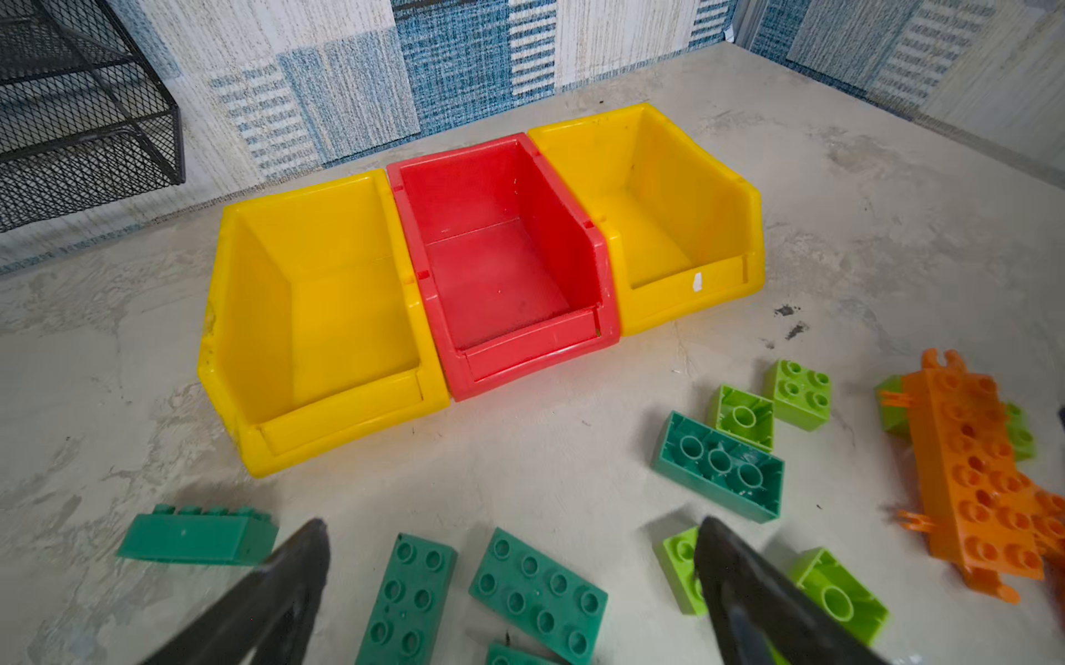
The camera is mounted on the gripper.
With the gripper camera fixed, should the small teal brick at [700, 458] be shifted right or left to centre it horizontally? -> left
Hey, quick question: would the small teal brick at [700, 458] be too wide for the gripper if the fingers open to 2cm? Return a boolean. -> true
which way does the yellow bin at [674, 211] move in the image to get to the small teal brick at [700, 458], up or down? -> down
